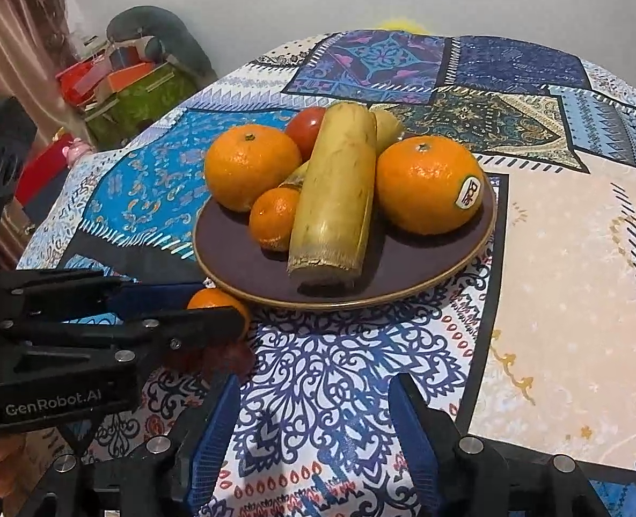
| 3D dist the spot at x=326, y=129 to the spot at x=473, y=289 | 11.4 centimeters. |
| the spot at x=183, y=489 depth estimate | 5.7 centimeters. |
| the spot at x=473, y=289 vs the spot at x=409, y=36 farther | The spot at x=409, y=36. |
